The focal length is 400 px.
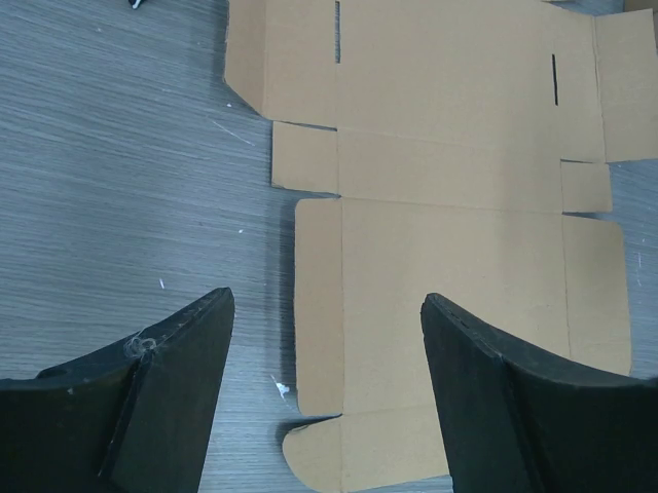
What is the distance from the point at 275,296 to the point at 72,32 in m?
0.243

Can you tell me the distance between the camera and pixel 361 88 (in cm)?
36.0

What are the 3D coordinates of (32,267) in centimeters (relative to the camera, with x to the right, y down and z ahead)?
(-20.0, 1.3, 26.7)

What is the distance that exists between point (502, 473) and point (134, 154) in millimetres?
301

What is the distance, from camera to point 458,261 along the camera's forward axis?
0.377m

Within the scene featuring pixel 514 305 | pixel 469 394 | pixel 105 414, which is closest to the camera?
pixel 105 414

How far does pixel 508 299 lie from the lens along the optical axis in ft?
1.282

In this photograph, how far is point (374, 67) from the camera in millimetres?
366

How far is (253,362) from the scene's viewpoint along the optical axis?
1.011ft

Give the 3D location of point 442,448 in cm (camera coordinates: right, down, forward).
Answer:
(10.0, 17.7, 35.3)

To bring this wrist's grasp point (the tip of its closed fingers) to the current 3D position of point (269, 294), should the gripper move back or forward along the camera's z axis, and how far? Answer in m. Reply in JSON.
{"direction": "forward", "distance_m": 0.168}

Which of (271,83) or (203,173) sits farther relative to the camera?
(271,83)

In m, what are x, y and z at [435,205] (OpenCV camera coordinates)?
(0.098, -0.040, 0.374)

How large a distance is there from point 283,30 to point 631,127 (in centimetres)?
42.1

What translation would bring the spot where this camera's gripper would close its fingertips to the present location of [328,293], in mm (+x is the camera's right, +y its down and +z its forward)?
(1, 20, 183)

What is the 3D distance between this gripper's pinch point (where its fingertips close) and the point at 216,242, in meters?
0.180

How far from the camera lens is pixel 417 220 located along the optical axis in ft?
1.203

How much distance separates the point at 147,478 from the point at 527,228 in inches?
16.09

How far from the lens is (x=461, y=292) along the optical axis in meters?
0.374

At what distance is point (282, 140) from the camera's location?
1.083 ft

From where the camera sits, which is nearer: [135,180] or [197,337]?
[197,337]

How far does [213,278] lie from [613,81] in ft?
1.652

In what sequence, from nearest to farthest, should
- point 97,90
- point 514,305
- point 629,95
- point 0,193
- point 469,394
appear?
point 469,394 < point 0,193 < point 97,90 < point 514,305 < point 629,95

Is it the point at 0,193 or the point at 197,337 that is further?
the point at 0,193

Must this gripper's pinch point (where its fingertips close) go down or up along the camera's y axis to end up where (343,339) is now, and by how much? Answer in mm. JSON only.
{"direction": "down", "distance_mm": 58}

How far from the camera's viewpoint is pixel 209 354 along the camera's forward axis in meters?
0.121

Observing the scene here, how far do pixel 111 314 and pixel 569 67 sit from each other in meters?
0.518
